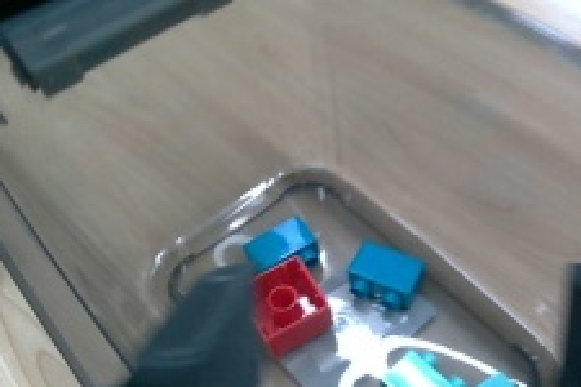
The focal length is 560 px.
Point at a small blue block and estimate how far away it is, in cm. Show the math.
Pixel: (383, 272)
Opposite edges: (353, 264), (416, 287)
Size in pixels = sqrt((416 - 353)**2 + (287 - 264)**2) = 67 px
Real size ~ 3.1 cm
Depth = focal length * real size / size in pixels = 560 * 3.1 / 67 = 25.9 cm
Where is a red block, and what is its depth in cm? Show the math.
Pixel: (293, 303)
Opposite edges: (269, 269), (305, 341)
Size in pixels = sqrt((305 - 269)**2 + (341 - 269)**2) = 80 px
Real size ~ 3.6 cm
Depth = focal length * real size / size in pixels = 560 * 3.6 / 80 = 25.2 cm
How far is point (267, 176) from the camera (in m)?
0.317
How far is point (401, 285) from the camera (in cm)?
25.5
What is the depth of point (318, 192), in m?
0.311
